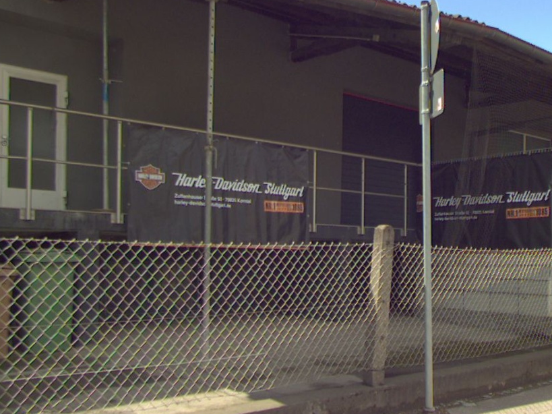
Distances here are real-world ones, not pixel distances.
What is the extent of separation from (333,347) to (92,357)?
2.67 m

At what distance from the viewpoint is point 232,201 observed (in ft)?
28.8

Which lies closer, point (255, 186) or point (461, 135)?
point (255, 186)

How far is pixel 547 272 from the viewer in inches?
361

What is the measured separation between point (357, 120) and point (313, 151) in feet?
5.39

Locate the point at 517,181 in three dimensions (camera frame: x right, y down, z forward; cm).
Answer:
(354, -37, 957)

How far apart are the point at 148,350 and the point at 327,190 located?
5.51 meters

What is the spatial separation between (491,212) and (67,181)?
6184 mm

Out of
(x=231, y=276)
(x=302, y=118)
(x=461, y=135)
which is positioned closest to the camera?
(x=231, y=276)

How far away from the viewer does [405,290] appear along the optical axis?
11040 mm

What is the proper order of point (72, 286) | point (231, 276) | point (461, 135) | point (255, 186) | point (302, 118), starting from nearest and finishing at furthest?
point (72, 286) < point (255, 186) < point (231, 276) < point (302, 118) < point (461, 135)

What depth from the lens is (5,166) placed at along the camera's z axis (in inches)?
422

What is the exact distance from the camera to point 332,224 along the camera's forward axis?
9899mm

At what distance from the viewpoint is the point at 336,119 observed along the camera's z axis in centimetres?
1226

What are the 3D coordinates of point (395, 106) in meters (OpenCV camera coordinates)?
(2.47, -1.97, 13.72)

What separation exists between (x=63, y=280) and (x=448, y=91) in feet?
14.8

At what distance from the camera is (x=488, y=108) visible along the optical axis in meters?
15.2

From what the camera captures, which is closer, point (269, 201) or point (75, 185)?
point (269, 201)

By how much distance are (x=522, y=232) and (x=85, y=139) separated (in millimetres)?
6438

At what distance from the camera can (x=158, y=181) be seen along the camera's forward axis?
26.7ft

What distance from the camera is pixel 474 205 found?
10.0 meters

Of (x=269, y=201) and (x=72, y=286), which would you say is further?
(x=269, y=201)

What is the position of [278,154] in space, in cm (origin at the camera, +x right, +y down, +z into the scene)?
(5, -69, 933)
